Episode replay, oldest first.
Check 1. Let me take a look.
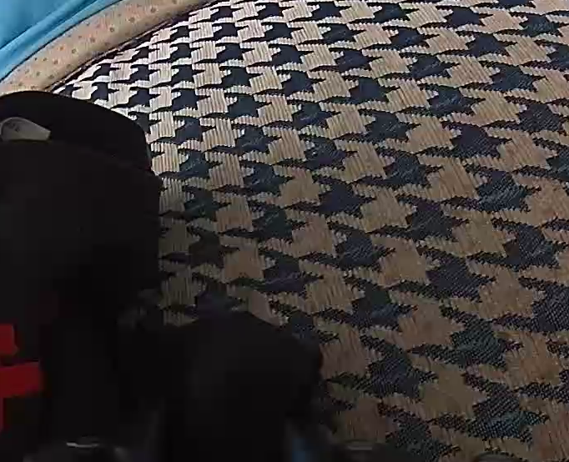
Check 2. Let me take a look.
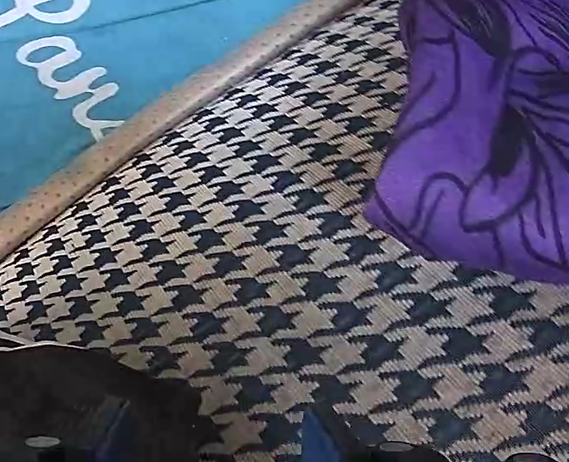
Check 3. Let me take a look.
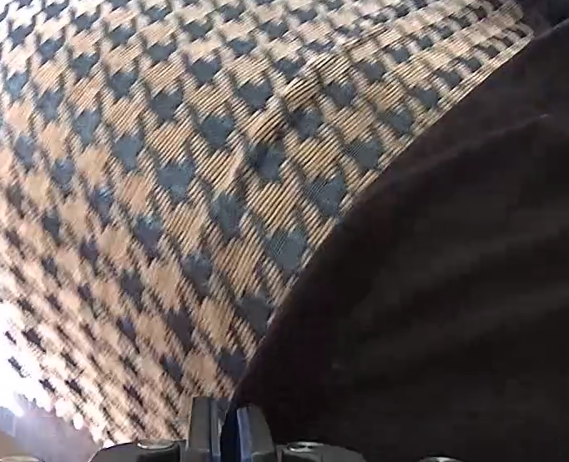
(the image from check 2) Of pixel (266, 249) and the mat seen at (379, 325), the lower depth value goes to the mat seen at (379, 325).
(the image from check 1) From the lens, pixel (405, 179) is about 197 mm away.
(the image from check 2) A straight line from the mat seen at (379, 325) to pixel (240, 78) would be 228 mm long.
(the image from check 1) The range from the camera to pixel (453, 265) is 170 mm.
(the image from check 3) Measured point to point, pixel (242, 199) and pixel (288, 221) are 17 mm apart.
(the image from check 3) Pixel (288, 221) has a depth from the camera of 189 mm.
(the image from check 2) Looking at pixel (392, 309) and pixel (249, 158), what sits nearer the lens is pixel (392, 309).
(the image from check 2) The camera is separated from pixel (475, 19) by 199 mm.
